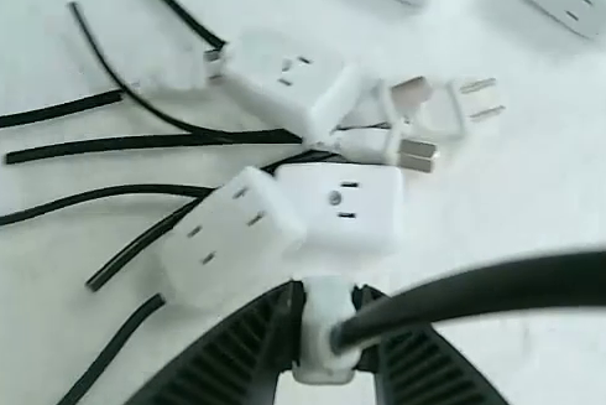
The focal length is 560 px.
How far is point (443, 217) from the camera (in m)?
0.224
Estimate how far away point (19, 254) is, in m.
0.229
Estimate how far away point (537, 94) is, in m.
0.235
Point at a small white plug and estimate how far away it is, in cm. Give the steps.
Position in the image: (298, 84)
Edges: (228, 44), (345, 113)
Apparent size = √((345 - 228)² + (113 - 44)²) = 136 px
Actual size ≈ 5.5 cm
Depth = focal length × actual size / apparent size = 560 × 5.5 / 136 = 22.6 cm
